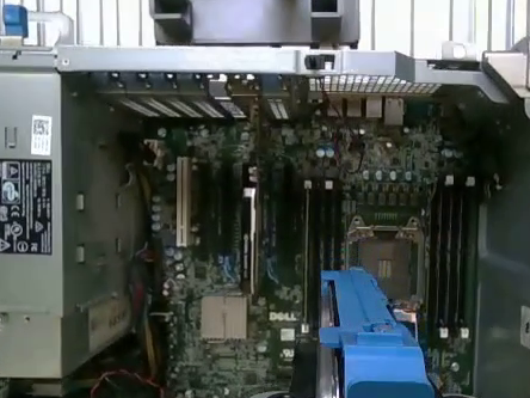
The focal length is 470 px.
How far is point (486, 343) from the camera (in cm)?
44.1
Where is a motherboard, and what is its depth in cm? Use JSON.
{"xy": [380, 215], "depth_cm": 46.3}
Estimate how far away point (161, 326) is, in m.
0.466
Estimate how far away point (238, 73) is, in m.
0.308
